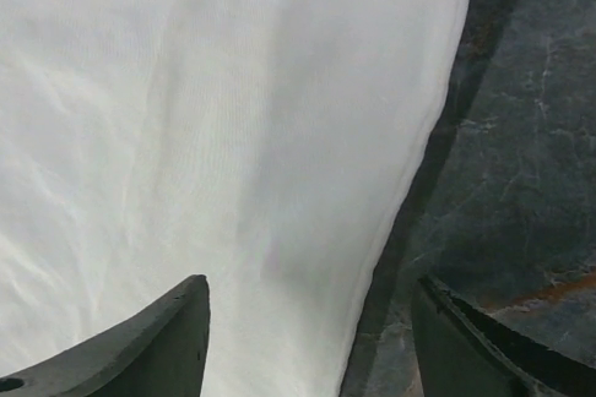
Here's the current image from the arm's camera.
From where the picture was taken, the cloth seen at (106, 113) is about 18.7 centimetres away.
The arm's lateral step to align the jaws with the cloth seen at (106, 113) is 7.3 centimetres left.
